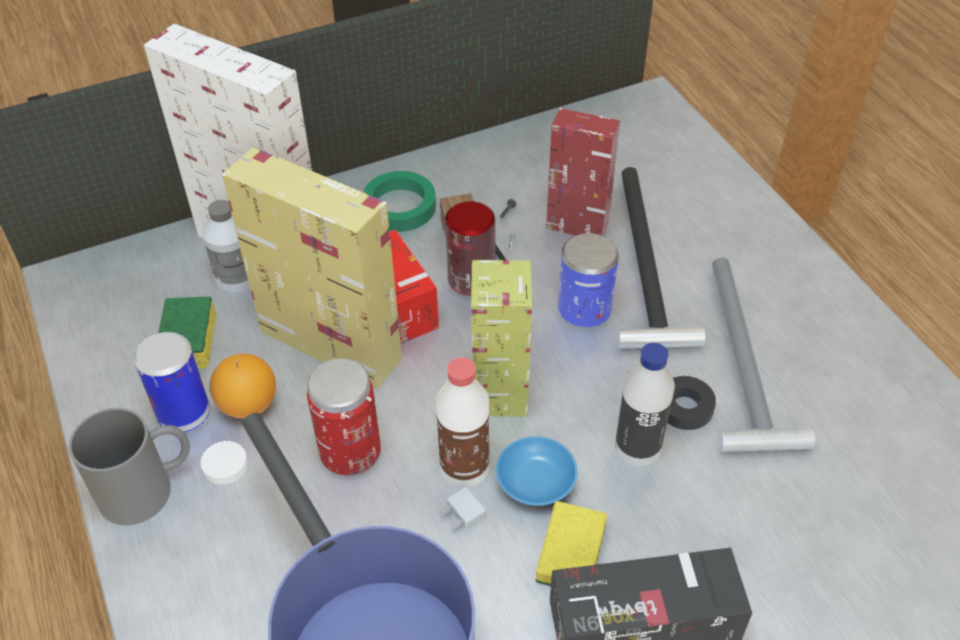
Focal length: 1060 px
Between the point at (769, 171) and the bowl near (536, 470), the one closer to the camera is the bowl near (536, 470).
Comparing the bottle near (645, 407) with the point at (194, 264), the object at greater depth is the point at (194, 264).
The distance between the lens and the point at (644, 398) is 1.2 m.
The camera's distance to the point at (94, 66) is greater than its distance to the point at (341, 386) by 2.2 m.
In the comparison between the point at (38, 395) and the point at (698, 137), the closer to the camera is the point at (698, 137).
